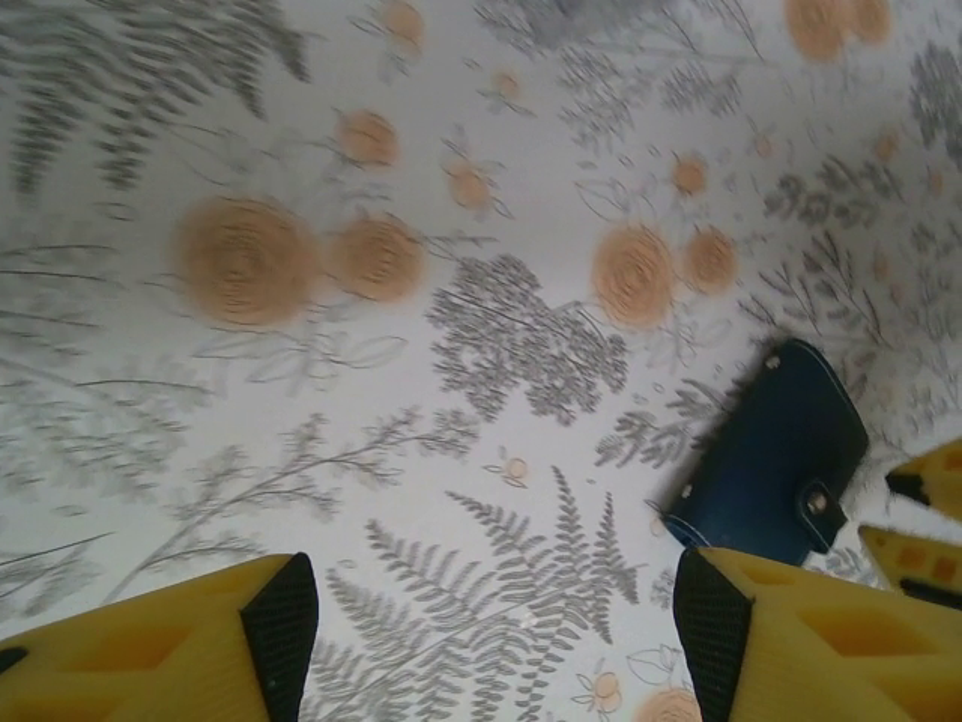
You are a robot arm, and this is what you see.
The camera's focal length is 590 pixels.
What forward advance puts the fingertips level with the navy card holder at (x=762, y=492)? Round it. 13 cm
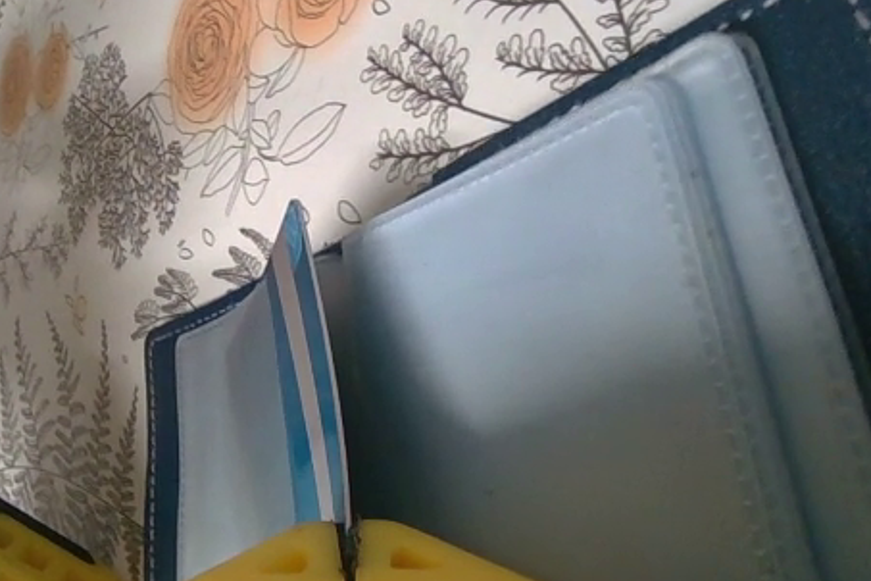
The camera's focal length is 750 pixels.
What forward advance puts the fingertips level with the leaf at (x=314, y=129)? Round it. 7 cm
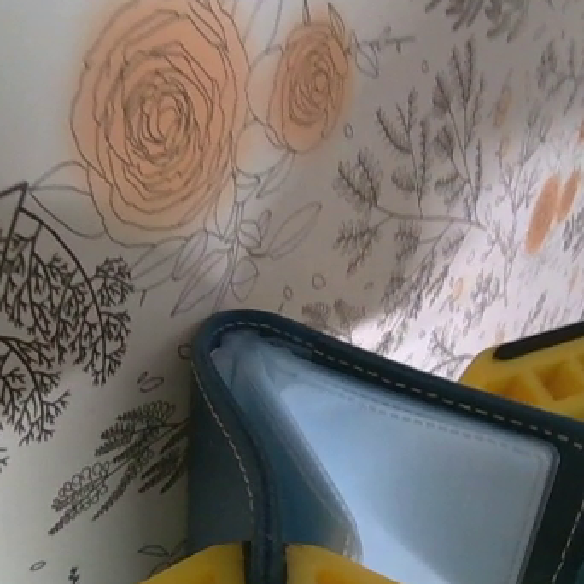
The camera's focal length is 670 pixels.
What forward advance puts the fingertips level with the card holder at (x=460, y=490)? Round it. 3 cm
